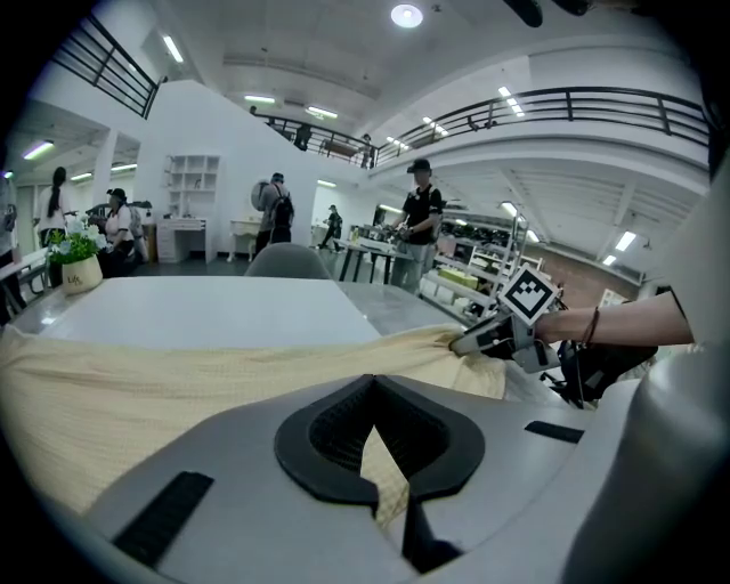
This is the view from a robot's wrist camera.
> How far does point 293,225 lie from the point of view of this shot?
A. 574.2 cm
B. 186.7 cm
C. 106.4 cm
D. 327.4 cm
D
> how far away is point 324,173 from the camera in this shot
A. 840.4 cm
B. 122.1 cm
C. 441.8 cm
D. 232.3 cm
C
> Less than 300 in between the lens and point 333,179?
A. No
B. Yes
B
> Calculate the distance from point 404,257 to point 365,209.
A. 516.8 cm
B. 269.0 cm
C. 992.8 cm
A
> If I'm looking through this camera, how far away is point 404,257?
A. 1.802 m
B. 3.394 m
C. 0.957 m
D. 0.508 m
A
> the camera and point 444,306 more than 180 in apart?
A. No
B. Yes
A
